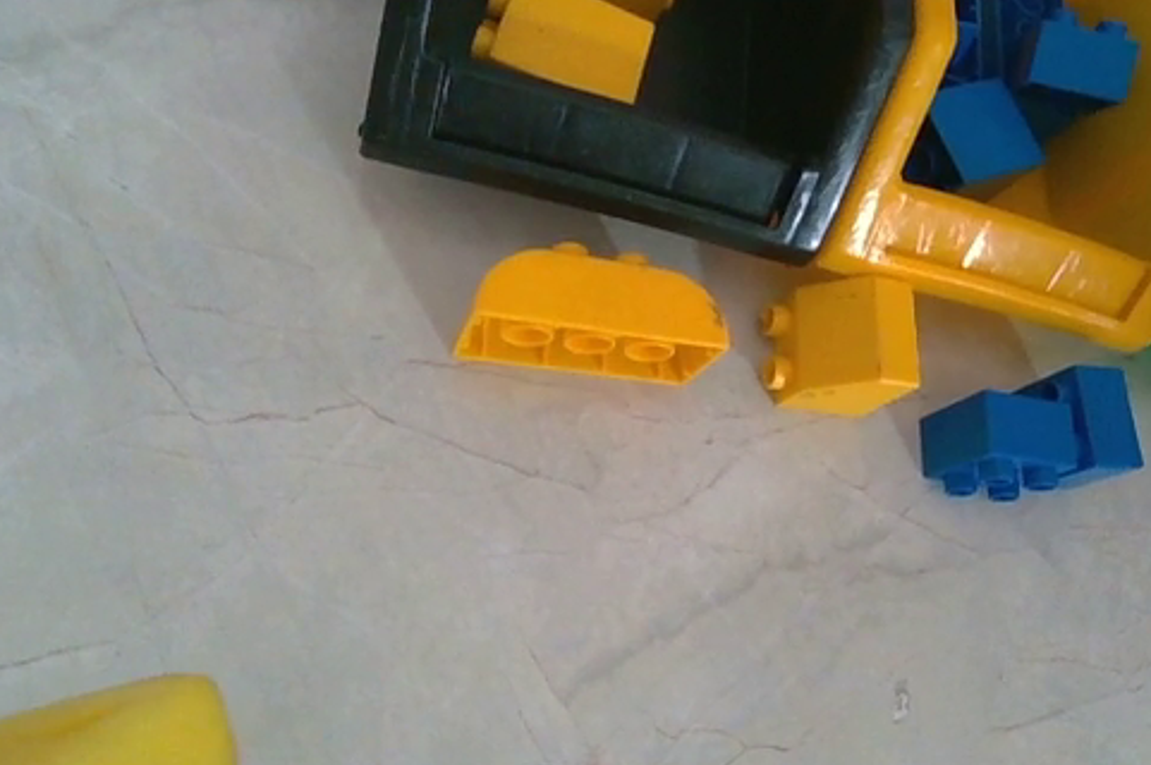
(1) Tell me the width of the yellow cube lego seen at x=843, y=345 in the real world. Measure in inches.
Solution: Around 1.6 inches.
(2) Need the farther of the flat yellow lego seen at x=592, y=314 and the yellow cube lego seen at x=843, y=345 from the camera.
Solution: The yellow cube lego.
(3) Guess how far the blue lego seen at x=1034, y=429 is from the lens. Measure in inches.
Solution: Around 10.5 inches.
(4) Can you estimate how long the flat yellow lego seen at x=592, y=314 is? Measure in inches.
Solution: Around 2.4 inches.
